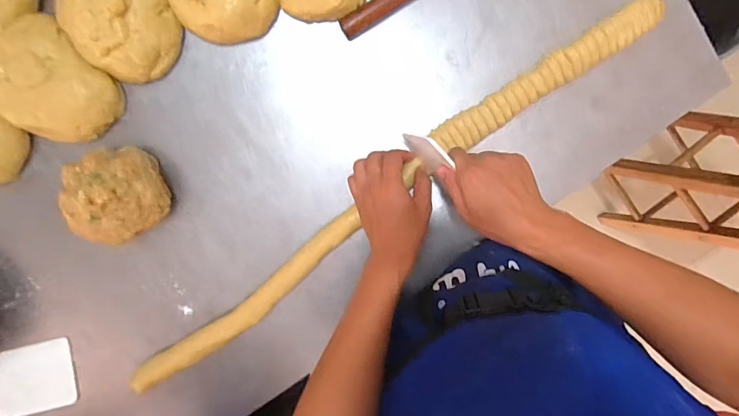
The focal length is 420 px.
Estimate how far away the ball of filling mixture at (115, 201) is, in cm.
53.5
